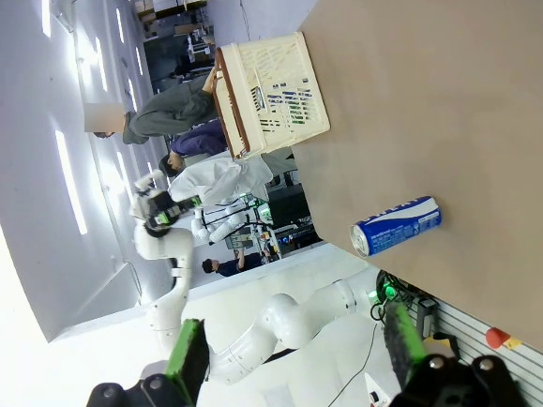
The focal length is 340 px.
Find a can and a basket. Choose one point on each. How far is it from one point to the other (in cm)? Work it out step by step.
Can: at (400, 223), depth ≈ 46.2 cm
Basket: at (267, 95), depth ≈ 71.0 cm
Gap across the image ≈ 36.0 cm
Depth gap = 71.0 - 46.2 = 24.8 cm
Straight-line distance = √(gap across the image² + depth gap²) = √(36.0² + 24.8²) = 43.7 cm
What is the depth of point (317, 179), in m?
1.001
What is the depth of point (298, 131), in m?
0.743
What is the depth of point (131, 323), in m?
1.268
